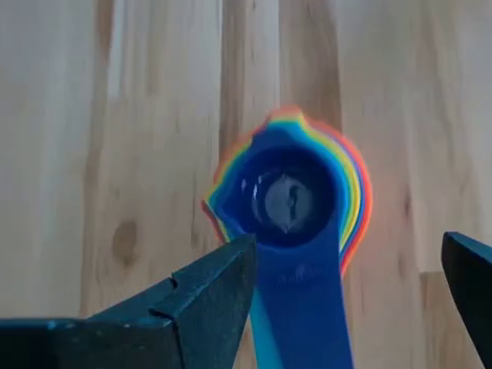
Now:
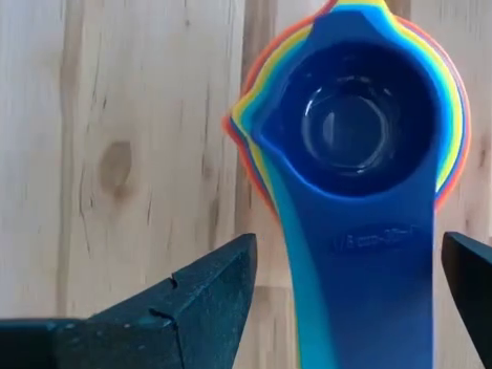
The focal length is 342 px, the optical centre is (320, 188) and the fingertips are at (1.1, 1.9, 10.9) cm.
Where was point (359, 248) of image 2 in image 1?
[291, 283]
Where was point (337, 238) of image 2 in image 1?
[276, 277]
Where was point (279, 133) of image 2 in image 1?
[235, 209]
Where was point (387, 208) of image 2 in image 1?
[307, 255]
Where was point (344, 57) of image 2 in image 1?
[275, 157]
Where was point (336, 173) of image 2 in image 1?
[273, 233]
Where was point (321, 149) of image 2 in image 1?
[264, 218]
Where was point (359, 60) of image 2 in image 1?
[285, 158]
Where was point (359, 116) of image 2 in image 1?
[289, 194]
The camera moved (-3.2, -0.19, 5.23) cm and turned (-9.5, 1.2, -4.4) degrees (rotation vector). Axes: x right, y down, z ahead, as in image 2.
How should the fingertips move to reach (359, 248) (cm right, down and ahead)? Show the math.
In image 1: (291, 283)
Lens distortion: small
Corrected for the turn = (291, 283) rotated by (9.5, -1.2, 4.4) degrees = (280, 222)
Disparity in x = 280 - 359 = -79 px
Pixels from centre = 280 - 320 = -40 px
Depth = (focal length * move right - pixels from centre * move ahead) / disparity = (342 * (-3.2) - (-40) * 5.23) / (-79) = (-1094.4 - (-209.2)) / (-79) = -885.2 / (-79) = 11.2 cm
Right of the camera = (x - centre x) * depth / focal length = (359 - 320) * 11.2 / 342 = 1.3 cm
Down from the camera = (y - centre y) * depth / focal length = (248 - 188) * 11.2 / 342 = 2.0 cm
Offset = (right, down, depth) - fingertips = (1.3, 2.0, 11.2) - (1.1, 1.9, 10.9) = (0.2, 0.1, 0.3) cm
If I closed now, would that point be between the fingertips? yes
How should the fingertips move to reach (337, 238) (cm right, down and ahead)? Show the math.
In image 1: (276, 277)
Lens distortion: small
Corrected for the turn = (276, 277) rotated by (9.5, -1.2, 4.4) degrees = (266, 215)
Disparity in x = 266 - 337 = -71 px
Pixels from centre = 266 - 320 = -54 px
Depth = (focal length * move right - pixels from centre * move ahead) / disparity = (342 * (-3.2) - (-54) * 5.23) / (-71) = (-1094.4 - (-282.42)) / (-71) = -811.98 / (-71) = 11.4 cm
Right of the camera = (x - centre x) * depth / focal length = (337 - 320) * 11.4 / 342 = 0.6 cm
Down from the camera = (y - centre y) * depth / focal length = (238 - 188) * 11.4 / 342 = 1.7 cm
Offset = (right, down, depth) - fingertips = (0.6, 1.7, 11.4) - (1.1, 1.9, 10.9) = (-0.5, -0.2, 0.5) cm
If I closed now, would that point be between the fingertips? maybe
